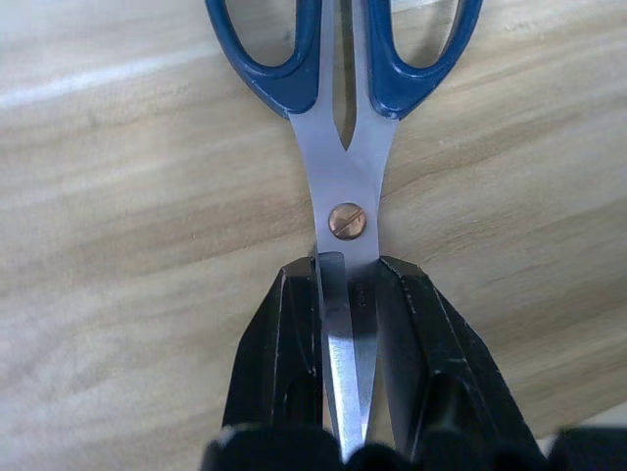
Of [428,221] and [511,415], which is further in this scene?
[428,221]

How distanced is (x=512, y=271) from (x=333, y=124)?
0.069m

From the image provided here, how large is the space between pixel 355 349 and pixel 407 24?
9.5cm

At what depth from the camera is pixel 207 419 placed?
110mm

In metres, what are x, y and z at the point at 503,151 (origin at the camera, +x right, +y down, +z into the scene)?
(0.057, -0.026, 0.116)

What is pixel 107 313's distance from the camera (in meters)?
0.108

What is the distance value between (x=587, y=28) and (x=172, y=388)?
16.6cm

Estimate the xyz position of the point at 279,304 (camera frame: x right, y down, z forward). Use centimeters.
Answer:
(-0.7, 1.4, 7.8)

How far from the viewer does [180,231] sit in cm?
10.9

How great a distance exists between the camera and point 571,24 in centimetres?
11.8

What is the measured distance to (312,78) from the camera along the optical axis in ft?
0.320

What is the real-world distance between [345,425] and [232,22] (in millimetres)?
116

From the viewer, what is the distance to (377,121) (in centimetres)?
10.3

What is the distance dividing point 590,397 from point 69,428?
0.153 metres

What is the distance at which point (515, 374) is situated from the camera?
114 mm

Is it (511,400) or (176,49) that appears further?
(176,49)

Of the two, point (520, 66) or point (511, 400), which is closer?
point (511, 400)

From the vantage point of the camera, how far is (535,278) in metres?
0.116

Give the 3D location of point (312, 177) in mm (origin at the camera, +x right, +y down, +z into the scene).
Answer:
(0, -15, 99)

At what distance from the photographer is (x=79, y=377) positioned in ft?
0.353

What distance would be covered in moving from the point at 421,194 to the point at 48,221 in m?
0.106
